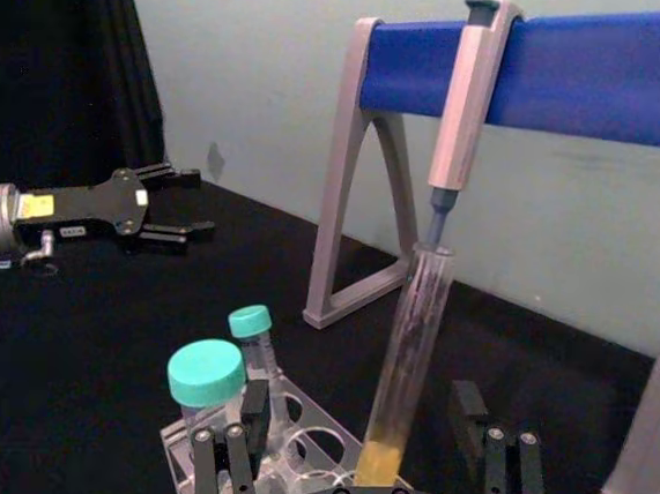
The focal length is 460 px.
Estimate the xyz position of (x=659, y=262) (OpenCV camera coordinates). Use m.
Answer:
(0.269, 0.013, 0.363)

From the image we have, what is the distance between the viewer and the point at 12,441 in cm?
32.2

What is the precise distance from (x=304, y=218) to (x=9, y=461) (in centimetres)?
47.2

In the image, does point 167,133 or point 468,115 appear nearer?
point 468,115

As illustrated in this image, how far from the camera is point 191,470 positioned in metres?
0.234

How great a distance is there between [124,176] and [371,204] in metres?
0.300

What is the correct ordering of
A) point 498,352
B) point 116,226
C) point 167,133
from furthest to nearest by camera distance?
point 167,133, point 498,352, point 116,226

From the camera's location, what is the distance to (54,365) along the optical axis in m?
0.399

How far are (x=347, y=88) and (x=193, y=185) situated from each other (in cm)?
17.1

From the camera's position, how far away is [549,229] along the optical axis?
42.3cm

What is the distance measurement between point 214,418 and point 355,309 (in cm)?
27.6

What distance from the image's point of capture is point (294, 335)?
0.432m

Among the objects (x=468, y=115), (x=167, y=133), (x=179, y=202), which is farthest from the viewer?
(x=167, y=133)

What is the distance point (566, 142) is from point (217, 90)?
58.1cm

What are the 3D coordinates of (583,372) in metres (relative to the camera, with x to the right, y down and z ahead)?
(0.211, 0.104, 0.370)

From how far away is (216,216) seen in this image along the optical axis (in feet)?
2.372

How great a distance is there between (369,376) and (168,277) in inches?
11.28

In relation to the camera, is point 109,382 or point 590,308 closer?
point 109,382

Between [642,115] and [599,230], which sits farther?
[599,230]

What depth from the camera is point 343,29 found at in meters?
0.533

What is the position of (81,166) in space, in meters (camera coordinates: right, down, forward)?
(-0.503, -0.163, 0.928)

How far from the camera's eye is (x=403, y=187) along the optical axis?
46.6 cm

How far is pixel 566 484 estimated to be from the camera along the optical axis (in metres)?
0.280
